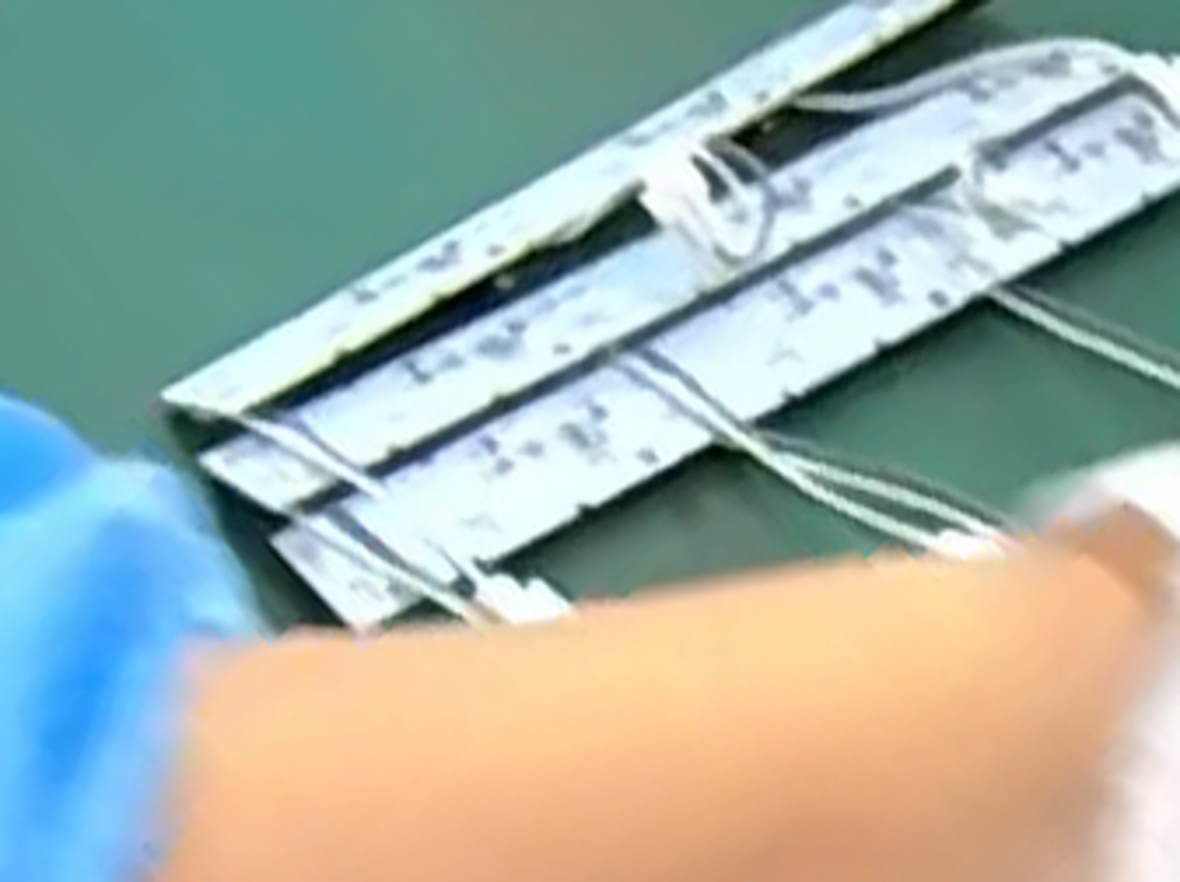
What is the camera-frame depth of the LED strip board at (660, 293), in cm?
46.0
